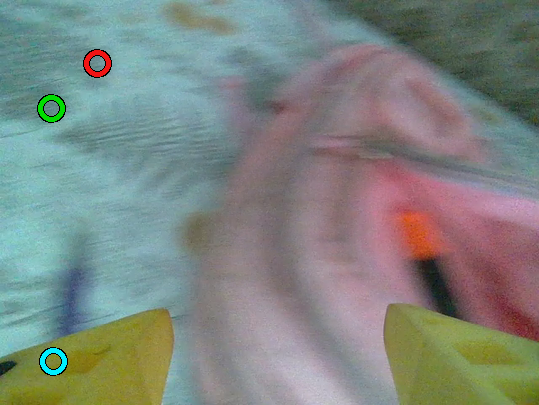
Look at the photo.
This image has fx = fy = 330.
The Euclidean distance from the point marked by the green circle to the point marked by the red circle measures 2.4 inches.
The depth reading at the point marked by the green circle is 10.2 inches.
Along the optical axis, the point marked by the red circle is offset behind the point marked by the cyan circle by 8.7 inches.
